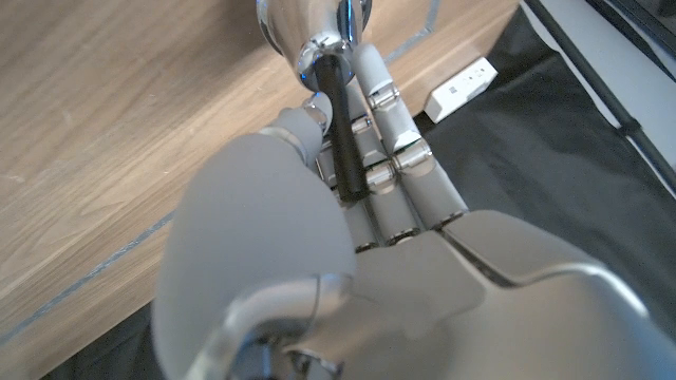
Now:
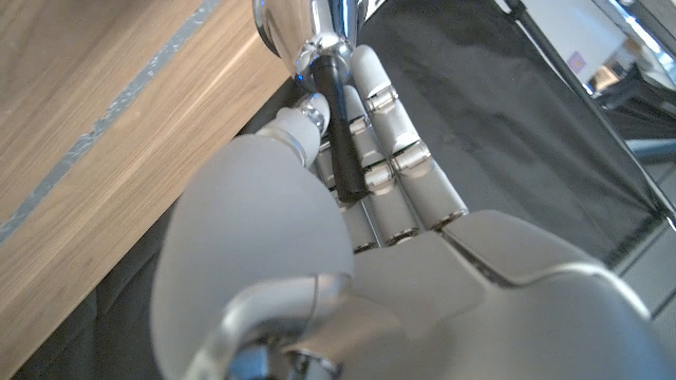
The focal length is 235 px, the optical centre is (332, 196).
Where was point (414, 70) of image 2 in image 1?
[500, 166]
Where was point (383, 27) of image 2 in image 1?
[472, 120]
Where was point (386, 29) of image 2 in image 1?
[474, 121]
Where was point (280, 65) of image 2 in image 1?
hidden
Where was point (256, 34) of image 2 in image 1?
hidden
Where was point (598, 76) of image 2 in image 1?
out of view
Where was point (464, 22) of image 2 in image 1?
[562, 129]
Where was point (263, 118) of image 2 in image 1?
hidden
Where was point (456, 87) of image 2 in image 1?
[547, 192]
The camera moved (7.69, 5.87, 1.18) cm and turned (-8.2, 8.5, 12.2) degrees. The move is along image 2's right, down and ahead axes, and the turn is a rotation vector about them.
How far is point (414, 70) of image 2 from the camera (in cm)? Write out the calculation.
Match in image 1: (500, 166)
Lens distortion: small, but non-square pixels can throw off triangulation
Depth ≈ 54.0 cm
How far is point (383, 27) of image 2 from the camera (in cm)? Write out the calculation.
Match in image 1: (472, 120)
Lens distortion: small, but non-square pixels can throw off triangulation
Depth ≈ 54.8 cm
